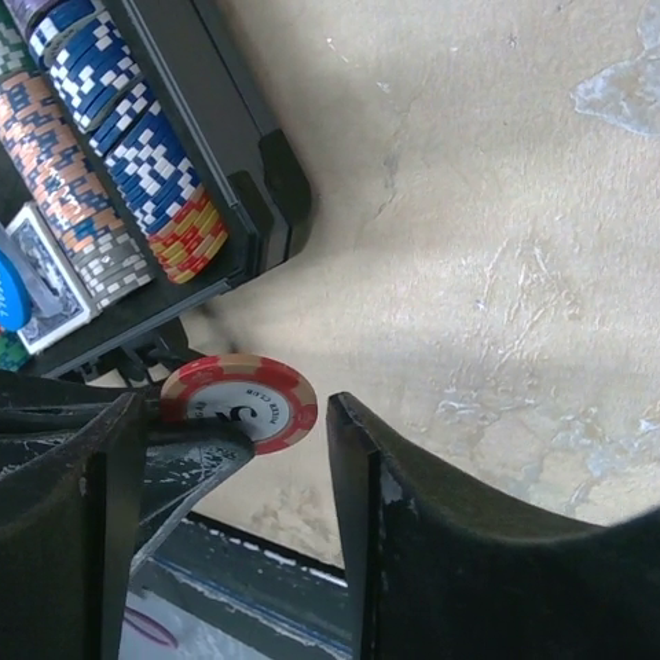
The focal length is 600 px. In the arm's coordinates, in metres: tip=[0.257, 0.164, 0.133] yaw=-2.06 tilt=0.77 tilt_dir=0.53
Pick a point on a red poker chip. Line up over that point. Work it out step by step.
Red poker chip: pixel (238, 388)
Going straight down, the gripper lands at: (237, 400)
Offset right in the image ≈ 0.001 m
Offset up in the image ≈ 0.005 m
Image right, in the arm's axes = (cos(yaw), sin(yaw)) = (cos(-2.06), sin(-2.06)) = (-0.470, -0.883)
Image up, in the arm's axes = (-sin(yaw), cos(yaw)) = (0.883, -0.470)
Move = offset right × image right + offset up × image up = 0.001 × (-0.470, -0.883) + 0.005 × (0.883, -0.470) = (0.004, -0.003) m
Goal = tip + move = (0.257, 0.164) + (0.004, -0.003) = (0.261, 0.161) m
Length of the move = √(0.004² + (-0.003)²) = 0.005 m
Lined up to begin with (within 0.02 m)? 0.005 < 0.02, so yes
